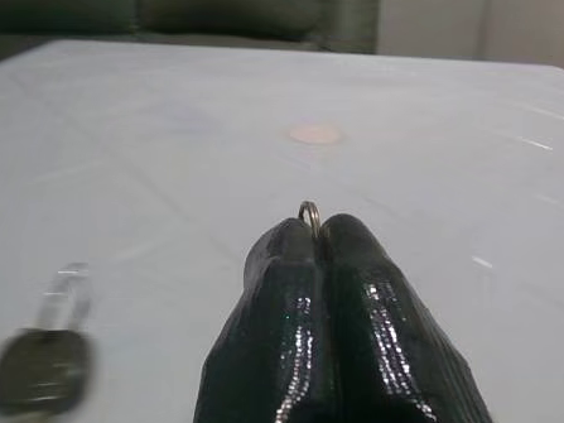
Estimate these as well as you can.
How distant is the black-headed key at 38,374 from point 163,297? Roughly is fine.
0.06m.
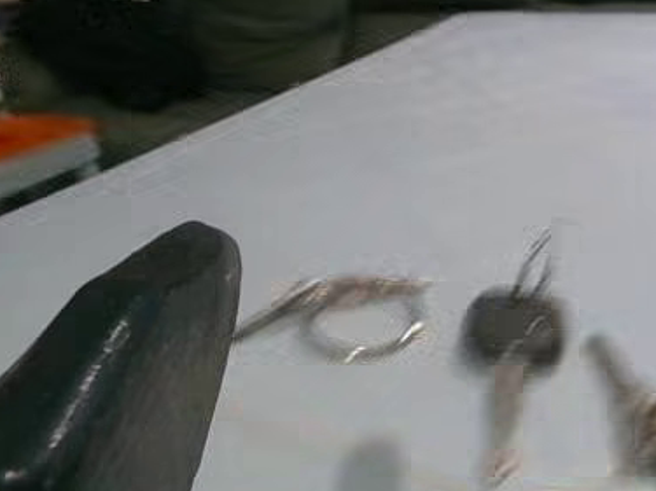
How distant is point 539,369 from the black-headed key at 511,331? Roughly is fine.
0.02m.
